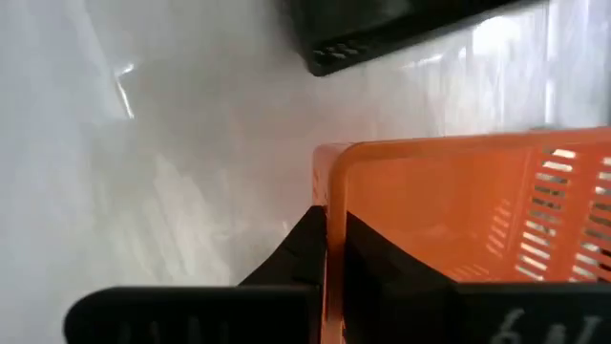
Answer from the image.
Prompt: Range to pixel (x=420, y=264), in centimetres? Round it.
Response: approximately 7 centimetres

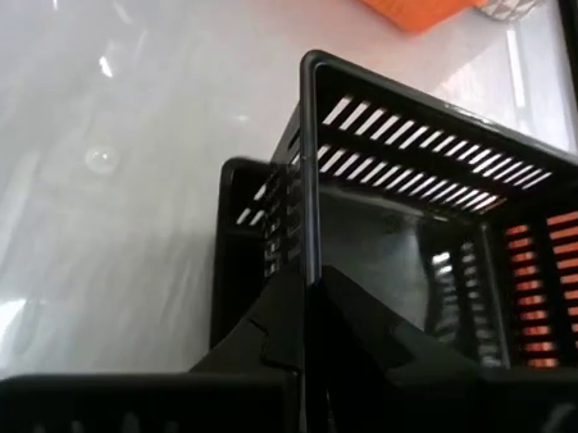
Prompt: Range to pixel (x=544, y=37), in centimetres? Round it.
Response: approximately 45 centimetres

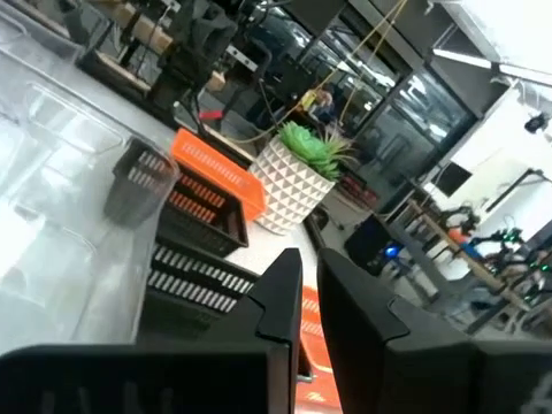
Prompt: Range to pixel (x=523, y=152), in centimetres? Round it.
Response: approximately 393 centimetres

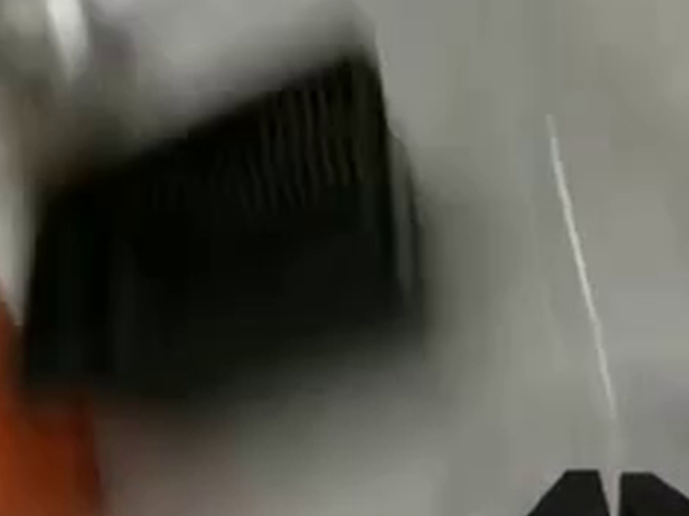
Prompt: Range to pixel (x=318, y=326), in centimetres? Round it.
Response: approximately 34 centimetres

